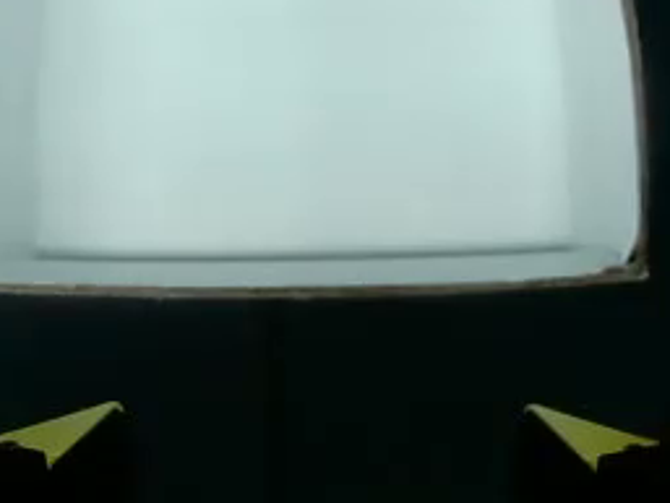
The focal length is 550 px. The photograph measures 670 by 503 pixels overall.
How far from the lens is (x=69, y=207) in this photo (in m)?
0.346

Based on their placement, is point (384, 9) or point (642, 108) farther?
point (384, 9)

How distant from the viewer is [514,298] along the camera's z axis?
0.354 m

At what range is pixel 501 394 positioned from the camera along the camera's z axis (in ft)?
1.179

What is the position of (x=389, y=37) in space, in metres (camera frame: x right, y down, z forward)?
(0.036, -0.139, 0.339)

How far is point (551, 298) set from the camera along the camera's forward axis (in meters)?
0.354

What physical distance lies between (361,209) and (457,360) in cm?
12.0

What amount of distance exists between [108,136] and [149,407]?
0.188 meters

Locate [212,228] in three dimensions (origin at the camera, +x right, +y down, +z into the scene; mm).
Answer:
(-79, -15, 348)

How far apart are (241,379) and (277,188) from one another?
12.8cm

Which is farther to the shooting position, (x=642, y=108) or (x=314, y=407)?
(x=314, y=407)

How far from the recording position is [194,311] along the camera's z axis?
1.158 feet

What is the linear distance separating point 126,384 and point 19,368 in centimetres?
8.9

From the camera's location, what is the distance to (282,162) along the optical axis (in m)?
0.345

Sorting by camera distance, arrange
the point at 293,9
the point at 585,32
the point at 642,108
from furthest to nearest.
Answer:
the point at 293,9 > the point at 585,32 > the point at 642,108

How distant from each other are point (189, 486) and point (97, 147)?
0.247 metres

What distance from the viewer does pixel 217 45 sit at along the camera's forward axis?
33.9cm

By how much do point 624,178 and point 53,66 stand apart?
0.374 m

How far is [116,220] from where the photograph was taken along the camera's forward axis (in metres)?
0.347

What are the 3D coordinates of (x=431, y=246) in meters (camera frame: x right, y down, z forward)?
(0.062, -0.003, 0.349)

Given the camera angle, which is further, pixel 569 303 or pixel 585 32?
pixel 569 303

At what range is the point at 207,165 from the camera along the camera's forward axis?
345mm

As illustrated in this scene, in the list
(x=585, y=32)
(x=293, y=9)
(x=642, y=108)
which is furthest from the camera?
(x=293, y=9)
